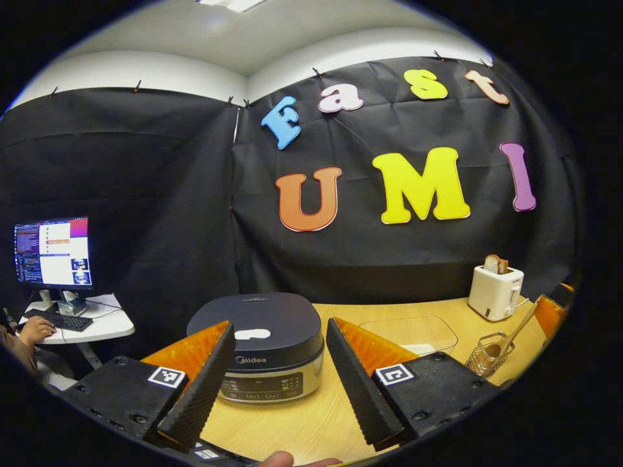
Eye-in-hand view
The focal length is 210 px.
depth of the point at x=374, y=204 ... 73.5 centimetres.
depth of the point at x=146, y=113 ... 60.2 centimetres.
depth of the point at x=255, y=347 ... 19.2 centimetres.
